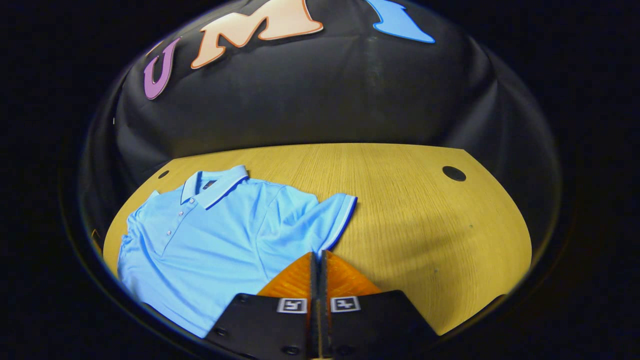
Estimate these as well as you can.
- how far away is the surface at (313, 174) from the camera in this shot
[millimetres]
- About 284mm.
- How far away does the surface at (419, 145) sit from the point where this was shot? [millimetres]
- About 368mm.
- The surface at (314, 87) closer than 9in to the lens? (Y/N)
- N.
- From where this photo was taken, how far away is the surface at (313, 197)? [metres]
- About 0.212m.
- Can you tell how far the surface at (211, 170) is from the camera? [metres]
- About 0.349m.
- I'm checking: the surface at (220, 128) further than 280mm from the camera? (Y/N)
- Y.
